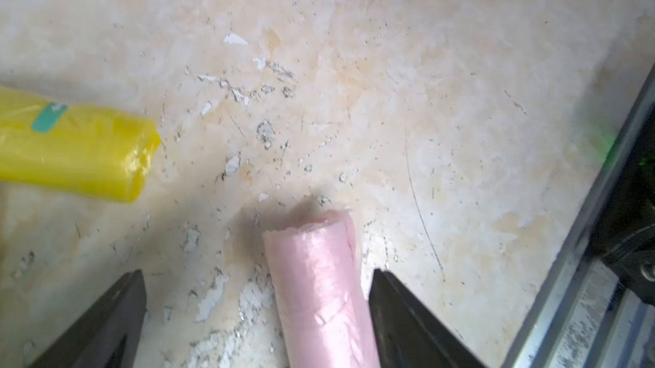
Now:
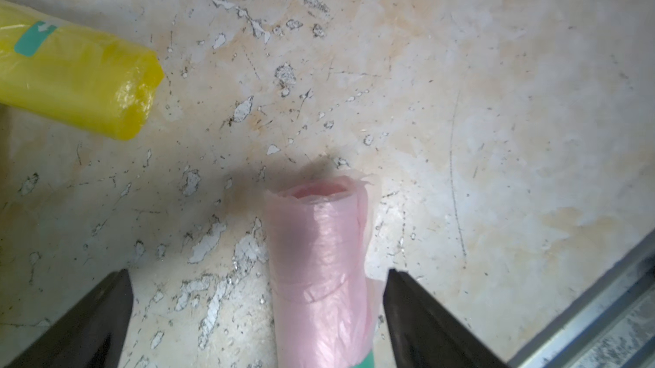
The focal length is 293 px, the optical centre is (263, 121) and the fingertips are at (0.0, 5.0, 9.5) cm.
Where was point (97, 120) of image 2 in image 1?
[107, 185]
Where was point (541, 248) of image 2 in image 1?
[499, 251]
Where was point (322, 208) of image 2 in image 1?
[318, 233]
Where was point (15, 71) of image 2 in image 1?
[30, 147]
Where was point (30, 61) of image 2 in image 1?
[45, 137]
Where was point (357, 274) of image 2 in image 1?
[357, 294]
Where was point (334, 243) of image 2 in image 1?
[333, 264]
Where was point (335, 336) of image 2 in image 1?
[350, 354]
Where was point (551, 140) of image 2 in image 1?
[482, 159]
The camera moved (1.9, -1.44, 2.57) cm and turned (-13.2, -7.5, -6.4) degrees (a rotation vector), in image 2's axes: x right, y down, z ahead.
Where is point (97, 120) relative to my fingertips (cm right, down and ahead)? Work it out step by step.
In image 1: (107, 185)
Lens distortion: small
Corrected for the turn = (107, 185) rotated by (13.2, 7.5, 6.4) degrees = (153, 101)
Parallax in x = 153 - 97 = 56 px
Pixels from centre = 153 - 263 = -110 px
Depth = (focal length · move right - pixels from centre · move ahead) / parallax = (293 · 1.9 - (-110) · 2.57) / 56 = (556.7 - (-282.7)) / 56 = 839.4 / 56 = 15.0 cm
Right of the camera = (x - centre x) · depth / focal length = (97 - 263) · 15.0 / 293 = -8.5 cm
Down from the camera = (y - centre y) · depth / focal length = (120 - 121) · 15.0 / 293 = -0.1 cm
From the fingertips = (right, down, depth) - fingertips = (-8.5, -0.1, 15.0) - (0.0, 5.0, 9.5) = (-8.5, -5.1, 5.5) cm
Between the fingers? no
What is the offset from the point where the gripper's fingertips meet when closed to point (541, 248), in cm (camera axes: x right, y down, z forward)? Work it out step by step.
In image 1: (499, 251)
Lens distortion: small
Corrected for the turn = (499, 251) rotated by (13.2, 7.5, 6.4) degrees = (531, 214)
Parallax in y = 214 - 248 = -34 px
Pixels from centre = 214 - 121 = 93 px
Depth = (focal length · move down - pixels from centre · move ahead) / parallax = (293 · (-1.44) - 93 · 2.57) / (-34) = (-421.92 - 239.01) / (-34) = -660.93 / (-34) = 19.4 cm
Right of the camera ≈ 18.6 cm
Down from the camera ≈ 7.9 cm
From the fingertips = (right, down, depth) - fingertips = (18.6, 7.9, 19.4) - (0.0, 5.0, 9.5) = (18.6, 2.9, 9.9) cm
Between the fingers? no
